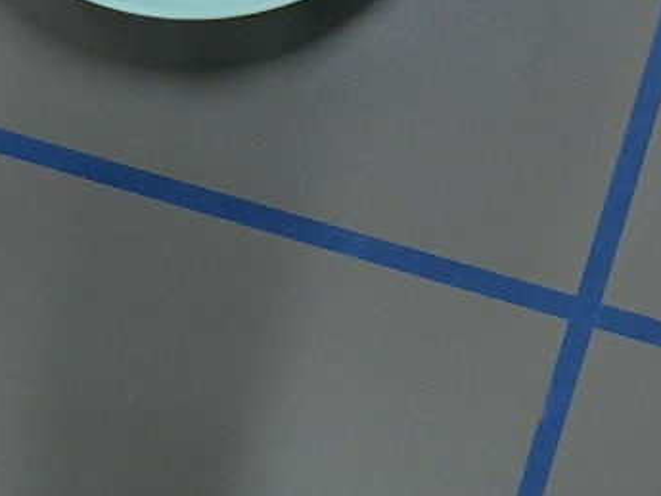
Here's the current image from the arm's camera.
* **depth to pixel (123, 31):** 360 mm
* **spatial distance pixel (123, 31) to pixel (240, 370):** 148 mm
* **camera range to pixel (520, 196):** 367 mm
